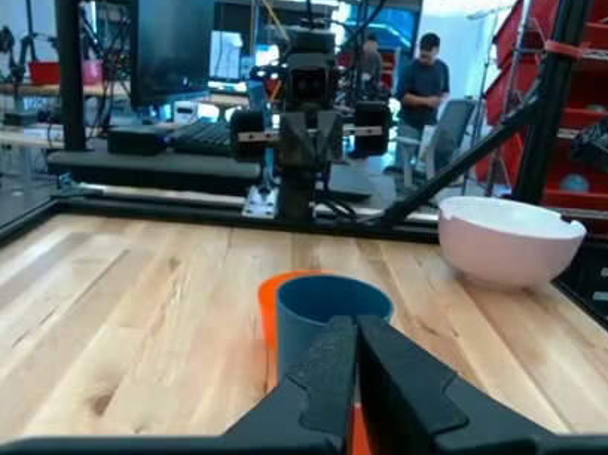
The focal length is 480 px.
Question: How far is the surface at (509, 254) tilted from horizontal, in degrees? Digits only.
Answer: 78

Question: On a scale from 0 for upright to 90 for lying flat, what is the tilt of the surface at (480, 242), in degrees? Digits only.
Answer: 11

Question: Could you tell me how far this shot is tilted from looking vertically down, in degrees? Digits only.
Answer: 71

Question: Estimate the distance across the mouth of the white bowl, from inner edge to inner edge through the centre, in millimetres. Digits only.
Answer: 158

